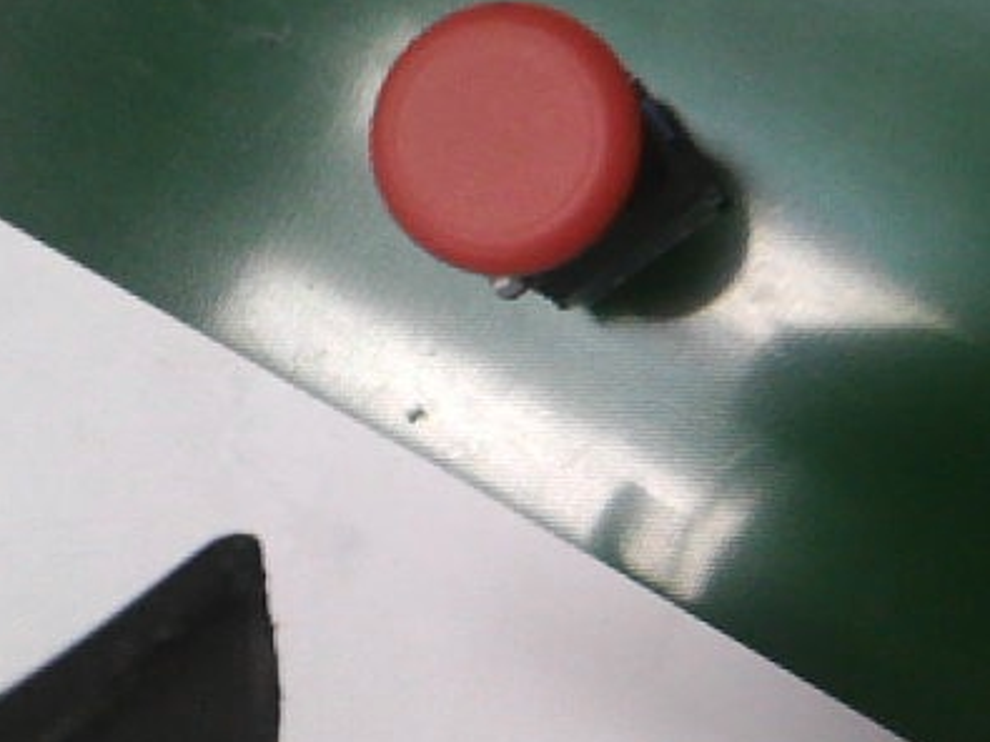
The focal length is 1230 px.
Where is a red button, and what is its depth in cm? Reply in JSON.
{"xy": [505, 144], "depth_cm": 15.1}
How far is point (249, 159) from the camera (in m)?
0.251
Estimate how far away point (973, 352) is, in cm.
22.5
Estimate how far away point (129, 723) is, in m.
0.085
